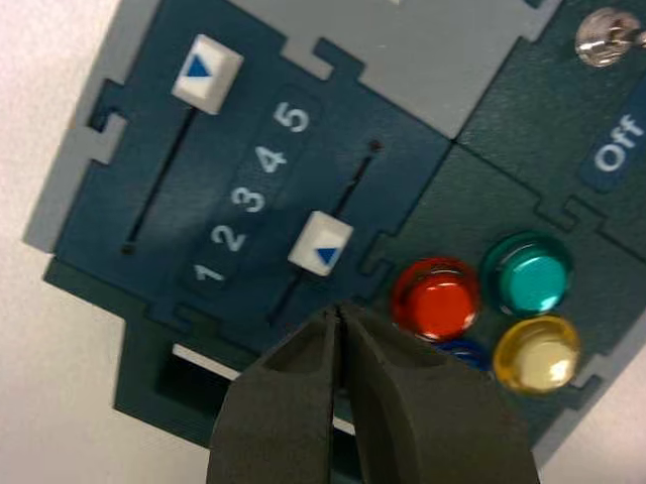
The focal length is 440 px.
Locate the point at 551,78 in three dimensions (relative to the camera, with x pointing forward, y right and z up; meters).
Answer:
(0.143, 0.074, 0.053)

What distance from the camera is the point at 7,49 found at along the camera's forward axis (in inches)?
7.96

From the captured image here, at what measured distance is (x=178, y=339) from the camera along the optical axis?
15.6 cm

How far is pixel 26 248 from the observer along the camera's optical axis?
0.748ft

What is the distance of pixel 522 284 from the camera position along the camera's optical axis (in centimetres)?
15.1

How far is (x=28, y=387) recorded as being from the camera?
0.250m

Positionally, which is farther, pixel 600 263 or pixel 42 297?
pixel 42 297

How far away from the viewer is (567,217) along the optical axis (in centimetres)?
15.5

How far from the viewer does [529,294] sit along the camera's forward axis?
5.99 inches

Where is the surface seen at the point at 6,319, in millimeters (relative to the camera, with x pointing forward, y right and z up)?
(238, -178, -43)

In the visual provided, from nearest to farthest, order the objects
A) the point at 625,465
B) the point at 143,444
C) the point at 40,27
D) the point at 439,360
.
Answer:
the point at 439,360 → the point at 40,27 → the point at 143,444 → the point at 625,465

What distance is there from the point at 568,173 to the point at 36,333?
0.896 feet

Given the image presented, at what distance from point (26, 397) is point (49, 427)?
2.3 cm

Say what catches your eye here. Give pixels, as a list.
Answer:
- sliders (320,242)
- red button (435,301)

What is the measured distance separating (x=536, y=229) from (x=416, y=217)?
0.143 ft

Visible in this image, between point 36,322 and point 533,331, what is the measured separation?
0.251 m

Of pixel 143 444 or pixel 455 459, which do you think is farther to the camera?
pixel 143 444

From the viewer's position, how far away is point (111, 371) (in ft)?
0.825
